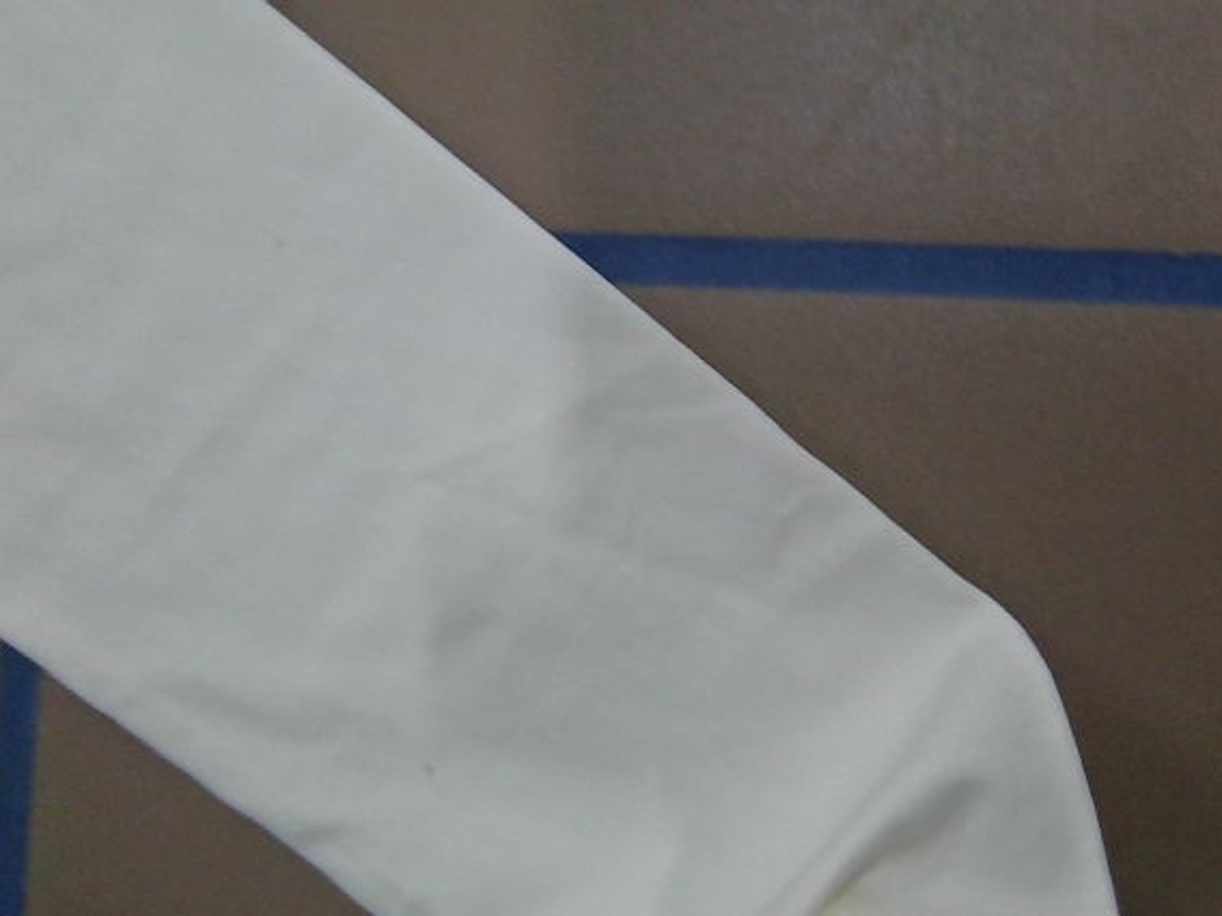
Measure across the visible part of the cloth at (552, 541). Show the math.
True span ≈ 12.7 cm
Endpoints: (301, 852), (698, 362)
Span in pixels = √((698 − 301)² + (852 − 362)²) = 631 px
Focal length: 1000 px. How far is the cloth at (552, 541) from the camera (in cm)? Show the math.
Depth = focal length × true span / span in pixels = 1000 × 12.7 / 631 = 20.1 cm
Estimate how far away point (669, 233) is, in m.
0.199
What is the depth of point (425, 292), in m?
0.200
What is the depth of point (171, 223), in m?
0.207
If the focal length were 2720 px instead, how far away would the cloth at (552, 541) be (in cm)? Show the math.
Depth = focal length × true span / span in pixels = 2720 × 12.7 / 631 = 54.7 cm
